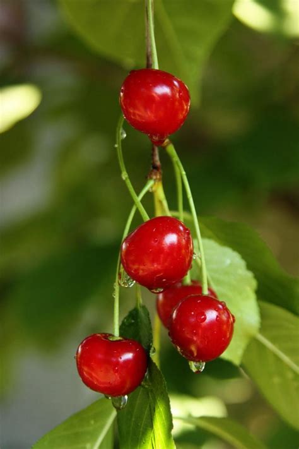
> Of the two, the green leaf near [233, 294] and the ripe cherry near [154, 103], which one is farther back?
The green leaf.
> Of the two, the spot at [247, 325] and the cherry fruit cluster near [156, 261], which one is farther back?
The spot at [247, 325].
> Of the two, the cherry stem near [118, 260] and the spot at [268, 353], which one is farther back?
The spot at [268, 353].
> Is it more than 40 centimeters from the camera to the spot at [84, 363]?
No.
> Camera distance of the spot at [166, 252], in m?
0.272 meters.
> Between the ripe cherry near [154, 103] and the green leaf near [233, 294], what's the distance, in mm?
83 millimeters.
